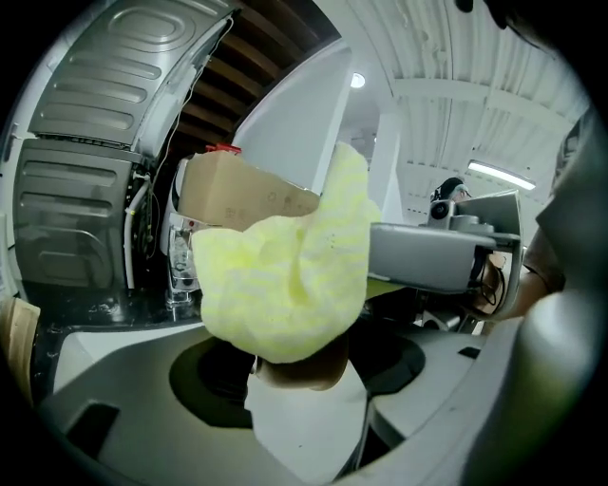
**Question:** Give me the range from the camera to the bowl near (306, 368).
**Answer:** 5.4 cm or so.

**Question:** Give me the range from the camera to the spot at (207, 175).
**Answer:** 28.0 cm or so.

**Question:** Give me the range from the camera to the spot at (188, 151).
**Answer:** 140.5 cm or so.

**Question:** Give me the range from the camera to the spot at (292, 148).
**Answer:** 94.1 cm or so.

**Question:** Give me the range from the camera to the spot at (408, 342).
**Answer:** 3.6 cm or so.

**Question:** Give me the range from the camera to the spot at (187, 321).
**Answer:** 19.6 cm or so.

